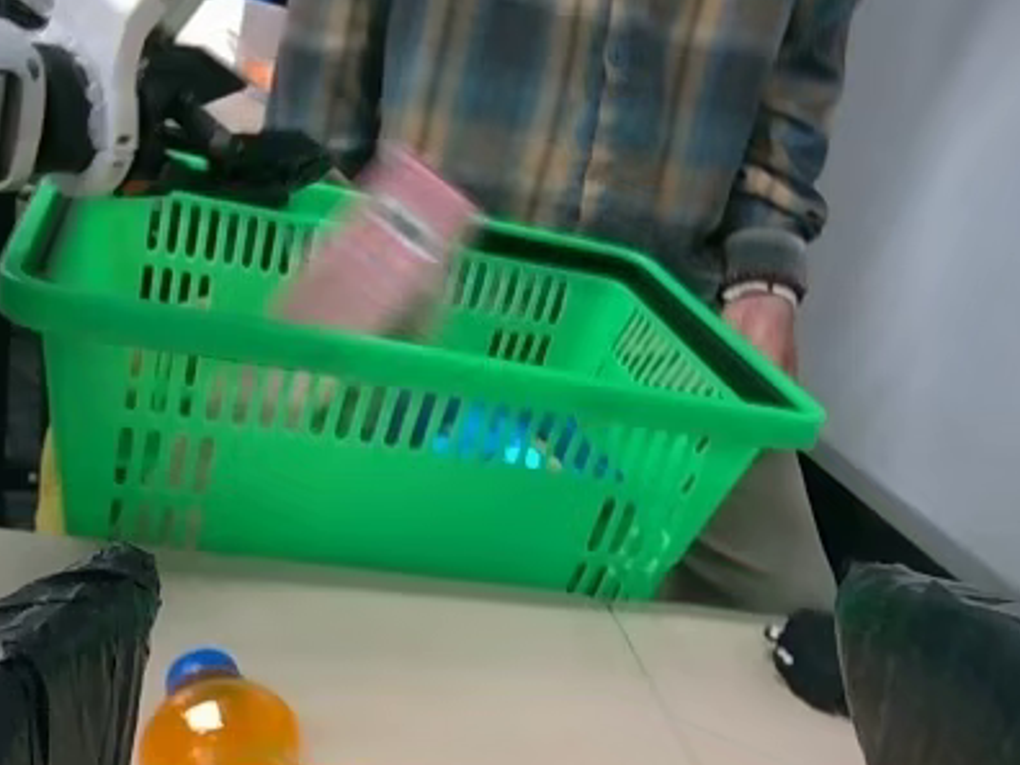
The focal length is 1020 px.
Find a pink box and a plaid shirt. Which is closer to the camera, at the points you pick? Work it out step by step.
Pink box: at (382, 240), depth ~ 50.2 cm
Plaid shirt: at (609, 47), depth ~ 80.6 cm
Compare the depths: 50.2 < 80.6
Closer: pink box
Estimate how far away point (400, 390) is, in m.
0.47
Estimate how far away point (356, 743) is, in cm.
41.1
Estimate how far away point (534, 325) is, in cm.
73.6
